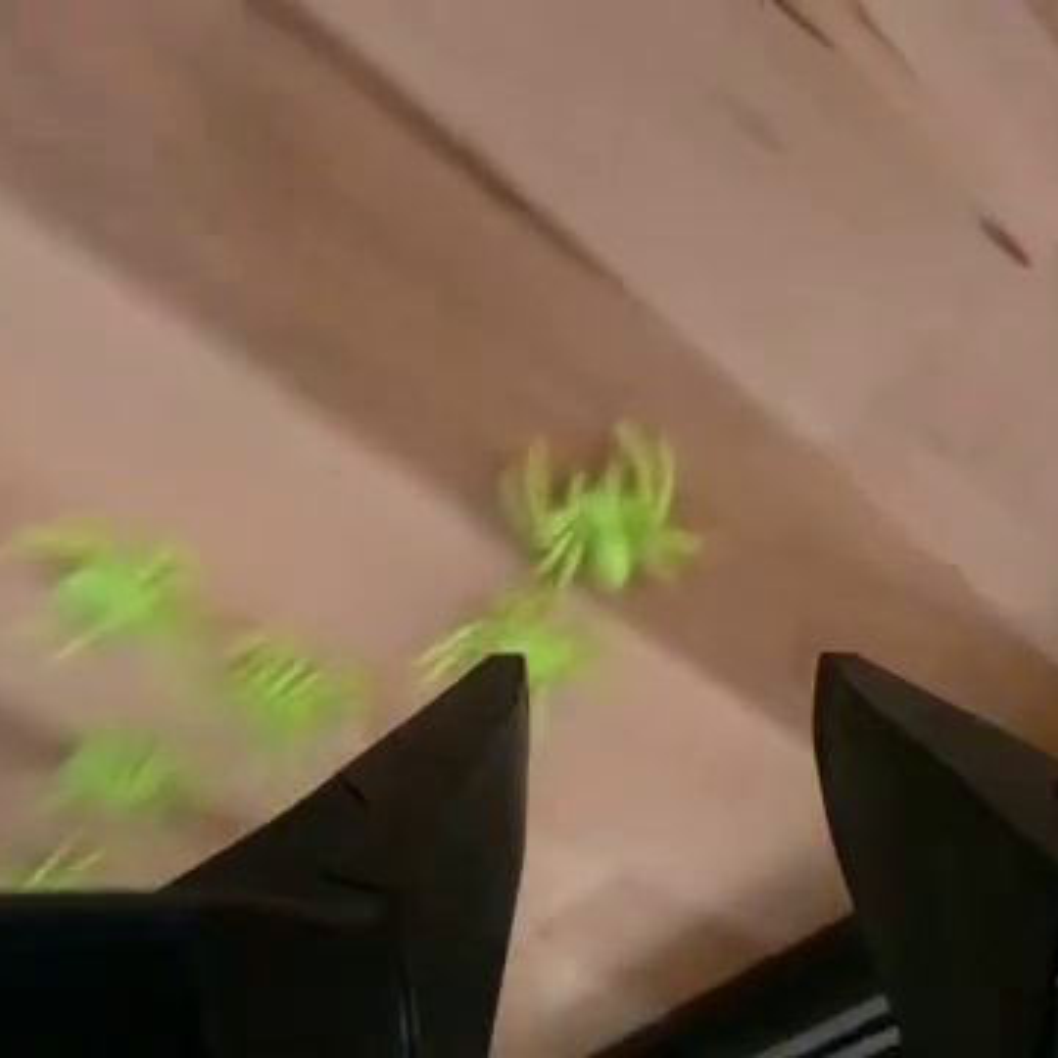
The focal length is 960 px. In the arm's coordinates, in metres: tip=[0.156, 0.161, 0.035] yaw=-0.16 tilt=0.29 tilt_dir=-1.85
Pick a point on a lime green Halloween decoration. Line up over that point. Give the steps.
Lime green Halloween decoration: at (598, 533)
Where the gripper would land: (676, 479)
Gap right in the picture ≈ -0.012 m
Gap up in the picture ≈ -0.010 m
Picture right, in the arm's axes = (cos(yaw), sin(yaw)) = (cos(-0.16), sin(-0.16)) = (0.987, -0.159)
Picture up, in the arm's axes = (-sin(yaw), cos(yaw)) = (0.159, 0.987)
Move = gap right · picture right + gap up · picture up = -0.012 · (0.987, -0.159) + (-0.010) · (0.159, 0.987) = (-0.013, -0.008) m
Target = tip + move = (0.156, 0.161) + (-0.013, -0.008) = (0.143, 0.153) m
Distance to move = √((-0.013)² + (-0.008)²) = 0.015 m
Lined up before moving (within 0.02 m)? 0.015 < 0.02, so yes
